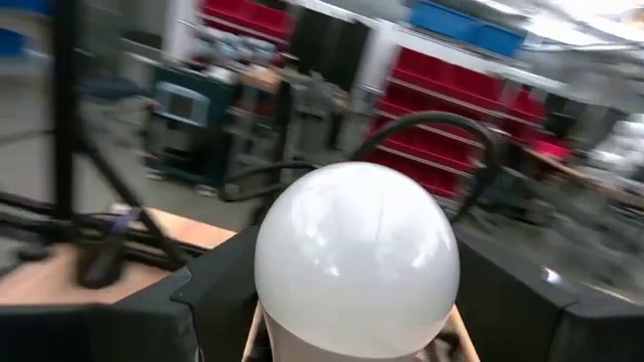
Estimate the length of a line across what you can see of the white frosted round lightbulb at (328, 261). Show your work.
Actual size ~ 5.5 cm
Opposite edges: (255, 261), (459, 261)
Size in the image = 459 - 255 = 204 px
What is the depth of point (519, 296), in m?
0.069
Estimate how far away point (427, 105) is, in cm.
323.4
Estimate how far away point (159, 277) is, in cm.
60.3
